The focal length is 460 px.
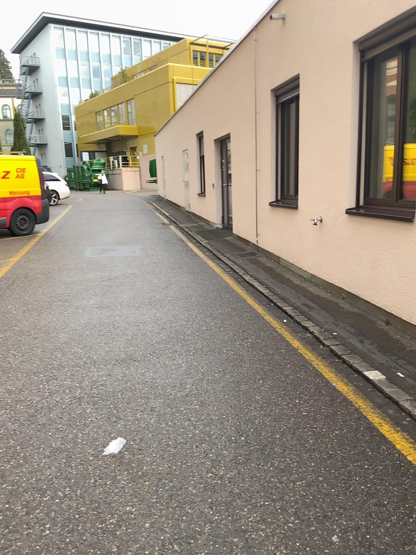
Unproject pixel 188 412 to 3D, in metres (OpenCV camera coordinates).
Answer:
(-0.12, 0.92, 3.00)

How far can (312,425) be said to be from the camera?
9.37ft

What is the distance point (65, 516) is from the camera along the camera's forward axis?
83.2 inches

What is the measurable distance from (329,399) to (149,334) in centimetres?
182

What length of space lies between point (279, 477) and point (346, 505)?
0.35m

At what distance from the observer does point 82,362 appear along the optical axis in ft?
12.3

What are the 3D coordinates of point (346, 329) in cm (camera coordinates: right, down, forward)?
(133, 55, 438)

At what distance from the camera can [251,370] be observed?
362 centimetres

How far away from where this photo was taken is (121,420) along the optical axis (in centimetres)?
290

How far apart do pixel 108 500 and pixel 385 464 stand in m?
1.46

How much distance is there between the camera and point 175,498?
2.21m

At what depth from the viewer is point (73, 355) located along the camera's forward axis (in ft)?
12.7

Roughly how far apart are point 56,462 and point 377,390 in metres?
2.16

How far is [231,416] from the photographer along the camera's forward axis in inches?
116

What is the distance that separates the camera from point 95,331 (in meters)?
4.35

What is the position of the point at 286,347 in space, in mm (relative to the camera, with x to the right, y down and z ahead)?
(700, 669, 4082)

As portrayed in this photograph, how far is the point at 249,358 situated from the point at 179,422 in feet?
3.73

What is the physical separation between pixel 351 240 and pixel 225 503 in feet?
11.0

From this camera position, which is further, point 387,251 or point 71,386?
point 387,251
